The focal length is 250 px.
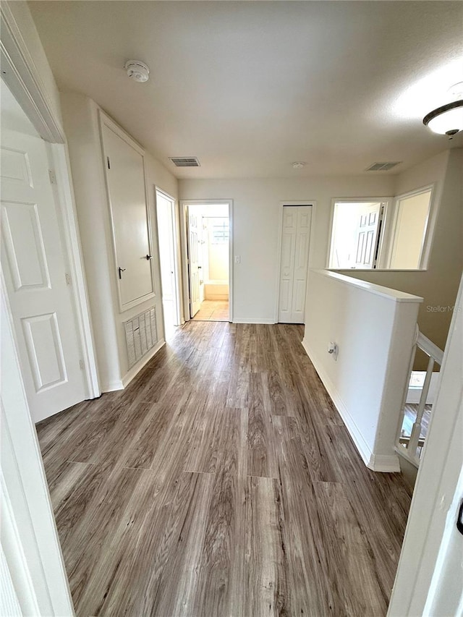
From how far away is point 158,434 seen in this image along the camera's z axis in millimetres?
1859

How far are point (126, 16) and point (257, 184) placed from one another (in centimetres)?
306

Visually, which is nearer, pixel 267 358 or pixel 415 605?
pixel 415 605

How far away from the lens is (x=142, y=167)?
282 centimetres

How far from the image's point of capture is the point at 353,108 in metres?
2.03

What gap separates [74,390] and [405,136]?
3995 millimetres

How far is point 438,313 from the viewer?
3.42 metres

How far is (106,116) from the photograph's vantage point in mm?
2096

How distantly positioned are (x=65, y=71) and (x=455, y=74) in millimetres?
2557

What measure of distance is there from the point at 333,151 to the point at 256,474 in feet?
10.9

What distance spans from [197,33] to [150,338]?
2731mm

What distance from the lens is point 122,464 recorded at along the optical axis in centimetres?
160

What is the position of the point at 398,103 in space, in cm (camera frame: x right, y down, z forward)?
(132, -161, 197)

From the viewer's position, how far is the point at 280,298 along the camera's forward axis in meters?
4.53

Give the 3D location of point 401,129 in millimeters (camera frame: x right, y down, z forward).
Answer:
(1627, -1713, 2393)

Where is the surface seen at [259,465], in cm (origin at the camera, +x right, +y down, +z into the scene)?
(18, 99, 158)

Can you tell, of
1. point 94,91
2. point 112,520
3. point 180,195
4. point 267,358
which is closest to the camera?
point 112,520

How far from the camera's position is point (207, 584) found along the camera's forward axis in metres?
1.03

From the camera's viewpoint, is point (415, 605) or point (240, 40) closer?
point (415, 605)

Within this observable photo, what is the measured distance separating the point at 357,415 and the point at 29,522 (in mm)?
1880

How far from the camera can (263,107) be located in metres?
2.00

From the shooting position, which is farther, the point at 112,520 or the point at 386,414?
the point at 386,414

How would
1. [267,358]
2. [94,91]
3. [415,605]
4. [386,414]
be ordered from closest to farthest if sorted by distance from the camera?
[415,605], [386,414], [94,91], [267,358]
